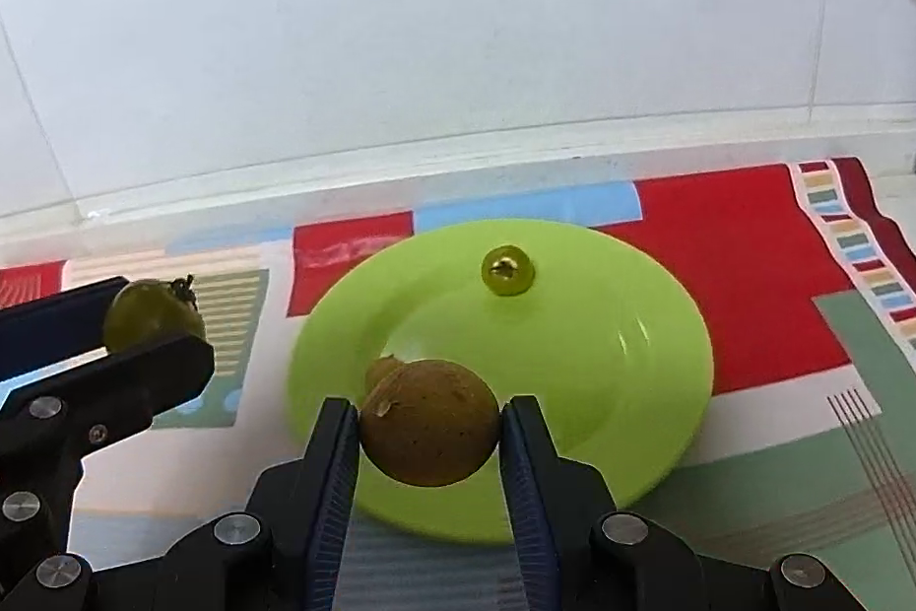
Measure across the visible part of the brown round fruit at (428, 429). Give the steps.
Physical size ≈ 2.5 cm
Endpoints: (425, 487), (433, 359)
Apparent size = √((433 - 425)² + (487 - 359)²) = 128 px
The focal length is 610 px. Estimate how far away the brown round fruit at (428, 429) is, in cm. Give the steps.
Depth = focal length × physical size / apparent size = 610 × 2.5 / 128 = 11.9 cm
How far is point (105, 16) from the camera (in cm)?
34.8
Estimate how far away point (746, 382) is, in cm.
28.5
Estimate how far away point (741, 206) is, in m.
0.387
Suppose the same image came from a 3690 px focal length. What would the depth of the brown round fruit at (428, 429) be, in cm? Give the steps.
Depth = focal length × physical size / apparent size = 3690 × 2.5 / 128 = 72.1 cm
